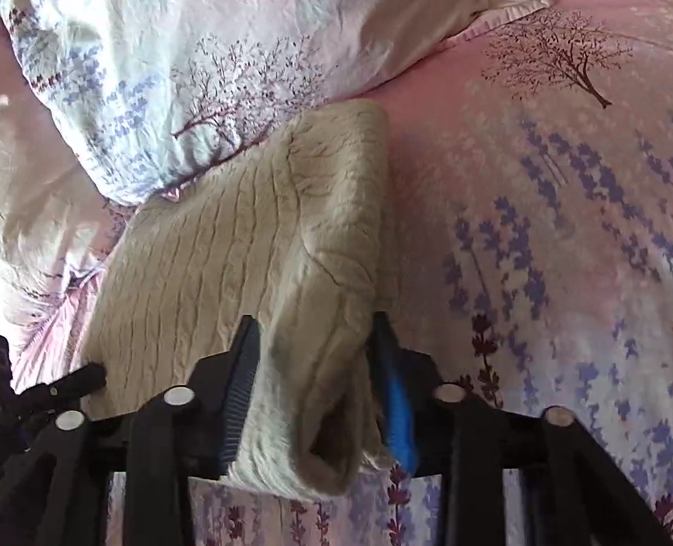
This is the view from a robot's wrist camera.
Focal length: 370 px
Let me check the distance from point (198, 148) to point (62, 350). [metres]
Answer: 0.354 metres
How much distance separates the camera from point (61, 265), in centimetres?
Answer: 38.8 centimetres
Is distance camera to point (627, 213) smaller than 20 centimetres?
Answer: yes
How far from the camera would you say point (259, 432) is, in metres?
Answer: 0.112 metres
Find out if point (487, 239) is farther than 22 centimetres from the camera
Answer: no
